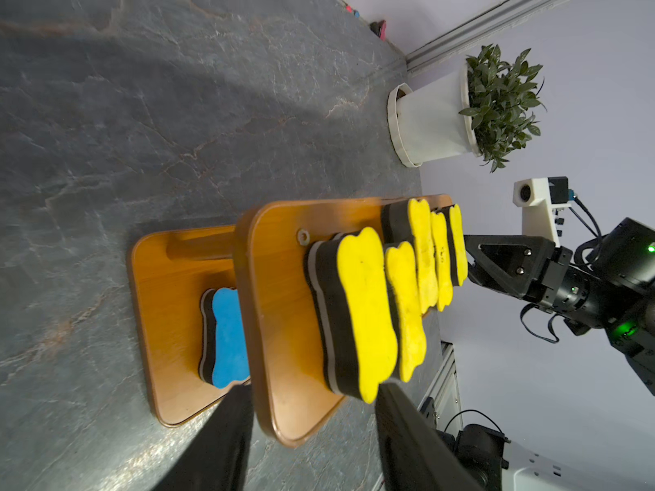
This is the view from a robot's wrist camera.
Query: Does the gap between the lens and the surface at (x=403, y=370) exceed 23 centimeters?
Result: no
Query: In this picture, how far from the camera is the surface at (x=214, y=213), in centimeters? Just the number.
Result: 24.1
Query: Note to self: check how much farther the surface at (x=431, y=115) is from the camera than the surface at (x=443, y=271). Report lengths in centimeters. Just the number.
Result: 29.7
Query: Can you see whether the surface at (x=307, y=122) or the surface at (x=602, y=412) is farther from the camera?
Result: surface at (x=602, y=412)
Query: How far does the camera sit from the surface at (x=214, y=102), in centimeters? Just the number.
Result: 24.8
